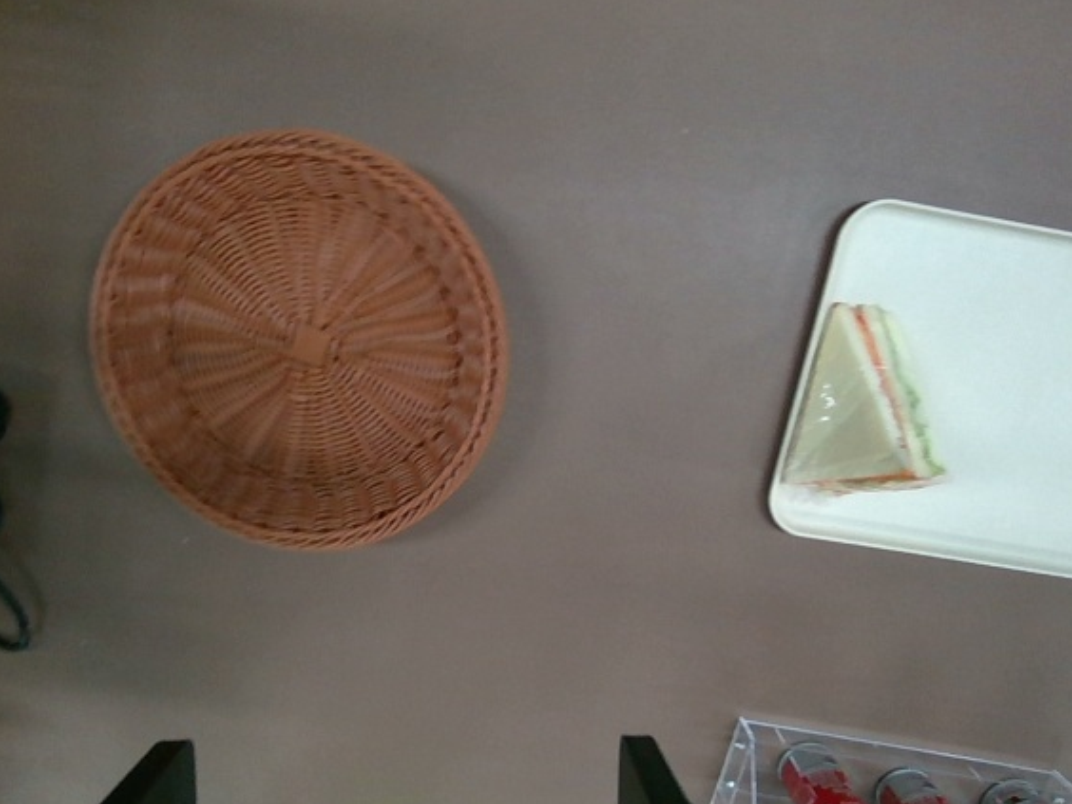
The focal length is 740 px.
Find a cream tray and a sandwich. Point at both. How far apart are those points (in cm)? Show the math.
Cream tray: at (1019, 369), depth ~ 57.5 cm
Sandwich: at (867, 403), depth ~ 51.2 cm
Gap in the image plane ~ 15.4 cm
Depth gap = 57.5 - 51.2 = 6.3 cm
Straight-line distance = sqrt(gap in the image plane**2 + depth gap**2) = sqrt(15.4**2 + 6.3**2) = 16.6 cm
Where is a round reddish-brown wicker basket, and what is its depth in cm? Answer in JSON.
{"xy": [299, 335], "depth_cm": 55.0}
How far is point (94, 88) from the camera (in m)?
0.519
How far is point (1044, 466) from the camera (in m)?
0.595
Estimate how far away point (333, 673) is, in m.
0.638
